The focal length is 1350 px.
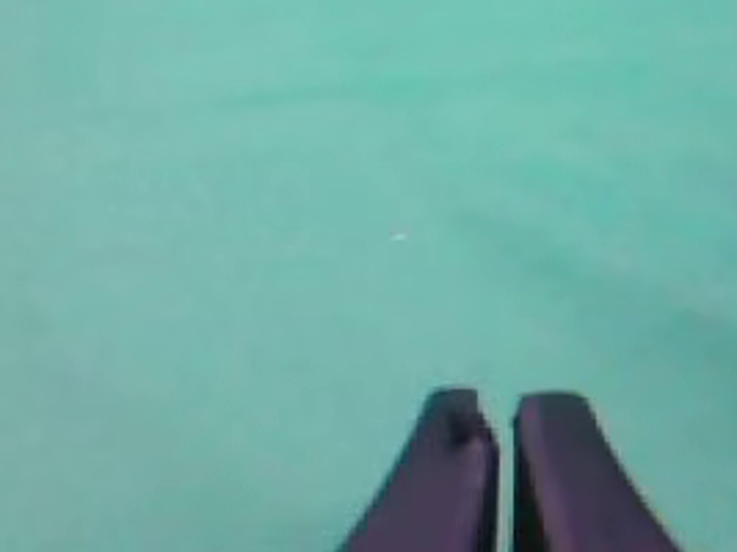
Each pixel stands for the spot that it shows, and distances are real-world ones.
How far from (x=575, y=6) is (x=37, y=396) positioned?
180mm

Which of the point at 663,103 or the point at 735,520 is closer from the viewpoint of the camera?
the point at 735,520

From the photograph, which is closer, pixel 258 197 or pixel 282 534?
pixel 282 534

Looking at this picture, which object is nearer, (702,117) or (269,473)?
(269,473)

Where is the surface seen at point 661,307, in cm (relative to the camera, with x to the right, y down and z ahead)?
(6.4, 0.7, 29.6)

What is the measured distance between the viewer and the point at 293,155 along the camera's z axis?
1.156ft

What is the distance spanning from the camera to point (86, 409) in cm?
30.3

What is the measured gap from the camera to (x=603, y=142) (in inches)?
13.25

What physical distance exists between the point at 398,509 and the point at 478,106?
269 mm

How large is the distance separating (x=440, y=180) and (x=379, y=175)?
0.053ft

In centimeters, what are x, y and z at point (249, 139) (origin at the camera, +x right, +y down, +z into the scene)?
(-3.1, -3.6, 36.0)

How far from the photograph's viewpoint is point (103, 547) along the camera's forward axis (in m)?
0.277

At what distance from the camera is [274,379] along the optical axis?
0.299 m

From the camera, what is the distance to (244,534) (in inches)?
10.75

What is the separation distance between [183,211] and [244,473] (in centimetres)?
8.4

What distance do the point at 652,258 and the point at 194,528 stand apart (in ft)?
0.375

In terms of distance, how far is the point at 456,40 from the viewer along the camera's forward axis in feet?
1.240

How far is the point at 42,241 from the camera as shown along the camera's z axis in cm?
34.4

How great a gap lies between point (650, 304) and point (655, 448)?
1.50 inches

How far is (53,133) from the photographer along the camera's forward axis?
0.376 metres

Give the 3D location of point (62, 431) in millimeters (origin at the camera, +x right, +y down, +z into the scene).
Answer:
(-63, 31, 300)
